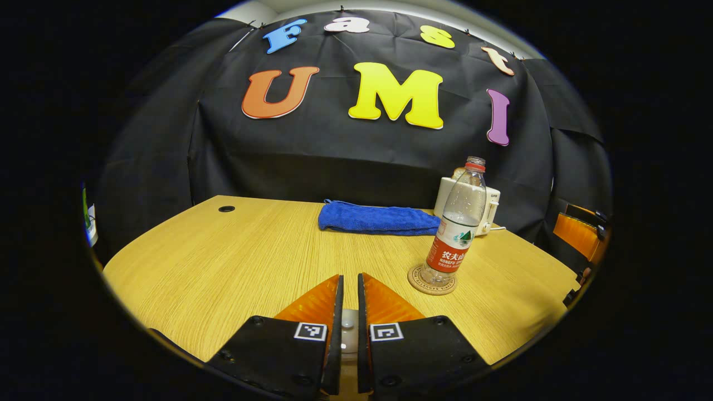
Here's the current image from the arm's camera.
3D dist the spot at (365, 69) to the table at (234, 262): 757 mm
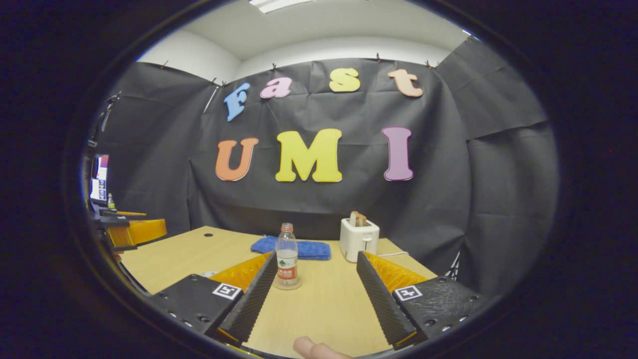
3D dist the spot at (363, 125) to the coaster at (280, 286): 873 mm
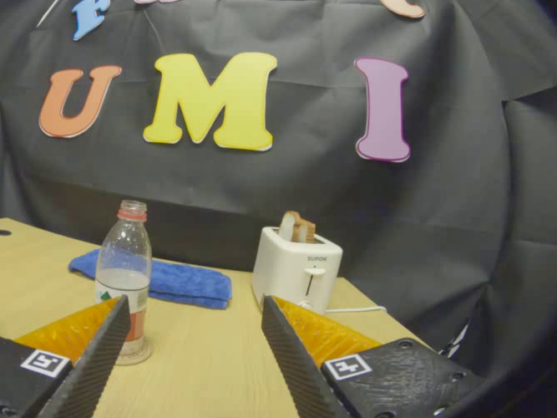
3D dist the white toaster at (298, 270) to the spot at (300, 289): 42 mm
